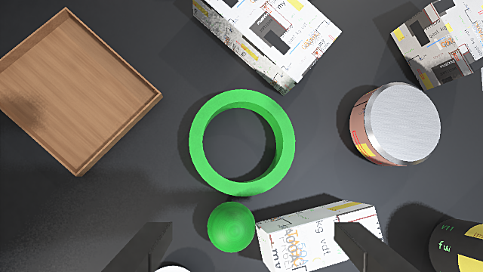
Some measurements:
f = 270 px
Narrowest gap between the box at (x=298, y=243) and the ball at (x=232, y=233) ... 0.4 centimetres
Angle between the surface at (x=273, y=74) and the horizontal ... 90 deg
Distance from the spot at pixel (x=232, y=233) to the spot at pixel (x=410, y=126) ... 20.1 centimetres
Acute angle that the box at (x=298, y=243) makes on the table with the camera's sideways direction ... 12 deg
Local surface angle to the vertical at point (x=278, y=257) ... 89 deg
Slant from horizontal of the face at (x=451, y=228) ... 90 deg
